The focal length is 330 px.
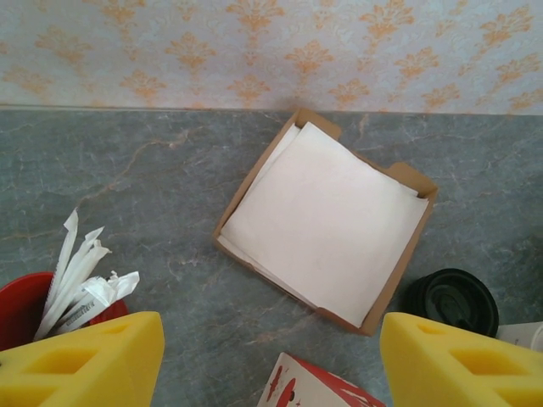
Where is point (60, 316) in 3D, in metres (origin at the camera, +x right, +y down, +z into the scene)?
(-0.185, 0.101, 0.296)

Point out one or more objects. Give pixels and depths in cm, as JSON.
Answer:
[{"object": "black lid", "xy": [450, 301], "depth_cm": 38.8}]

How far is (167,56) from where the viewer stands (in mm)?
398

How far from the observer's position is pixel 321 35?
0.378m

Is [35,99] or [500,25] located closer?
[500,25]

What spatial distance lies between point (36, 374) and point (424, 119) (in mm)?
567

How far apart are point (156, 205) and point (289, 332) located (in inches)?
9.06

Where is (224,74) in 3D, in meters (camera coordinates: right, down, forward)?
(-0.055, -0.168, 0.430)

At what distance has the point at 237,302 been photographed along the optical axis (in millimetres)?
403

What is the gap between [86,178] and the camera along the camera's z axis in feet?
1.416

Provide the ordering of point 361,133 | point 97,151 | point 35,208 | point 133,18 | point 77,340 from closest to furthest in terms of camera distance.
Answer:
point 77,340, point 133,18, point 35,208, point 97,151, point 361,133

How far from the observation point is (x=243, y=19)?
0.354 meters

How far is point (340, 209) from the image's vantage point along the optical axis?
430 millimetres

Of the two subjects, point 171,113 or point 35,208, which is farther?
point 171,113

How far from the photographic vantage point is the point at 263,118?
489 millimetres

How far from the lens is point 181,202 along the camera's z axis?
43.5cm

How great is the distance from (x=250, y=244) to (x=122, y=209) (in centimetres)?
17.1

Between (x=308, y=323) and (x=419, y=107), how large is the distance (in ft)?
1.202
